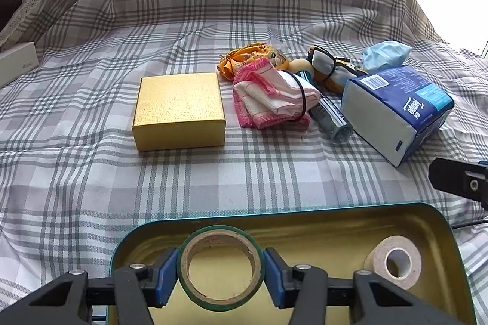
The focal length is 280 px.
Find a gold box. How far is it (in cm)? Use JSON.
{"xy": [179, 111], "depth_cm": 25.6}
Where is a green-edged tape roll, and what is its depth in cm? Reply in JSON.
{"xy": [215, 234], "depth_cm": 13.9}
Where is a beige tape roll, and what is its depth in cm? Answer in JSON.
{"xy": [395, 258], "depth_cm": 20.6}
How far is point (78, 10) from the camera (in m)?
0.417
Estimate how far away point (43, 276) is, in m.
0.204
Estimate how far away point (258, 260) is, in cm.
12.9
